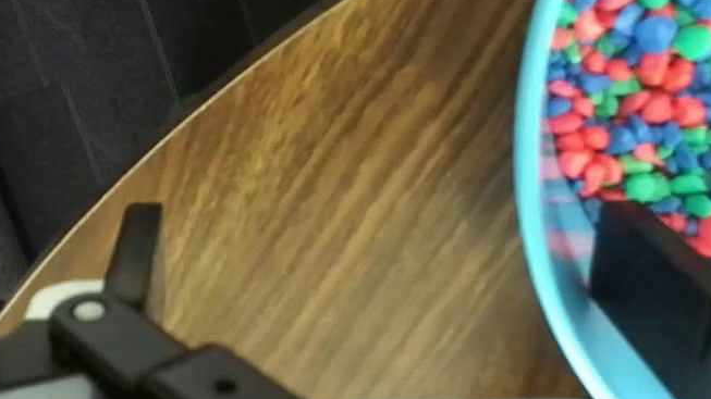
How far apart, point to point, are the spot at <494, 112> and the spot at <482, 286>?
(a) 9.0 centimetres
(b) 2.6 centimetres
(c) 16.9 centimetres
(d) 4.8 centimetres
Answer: (d)
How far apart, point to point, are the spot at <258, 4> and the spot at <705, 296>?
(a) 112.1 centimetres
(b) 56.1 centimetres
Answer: (a)
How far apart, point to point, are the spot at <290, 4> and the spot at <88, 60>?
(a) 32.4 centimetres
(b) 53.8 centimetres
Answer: (a)
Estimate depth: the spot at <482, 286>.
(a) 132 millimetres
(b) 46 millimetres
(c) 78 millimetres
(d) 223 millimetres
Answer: (d)
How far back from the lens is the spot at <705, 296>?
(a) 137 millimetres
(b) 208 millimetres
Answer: (a)
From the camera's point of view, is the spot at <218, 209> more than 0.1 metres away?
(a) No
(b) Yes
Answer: (b)
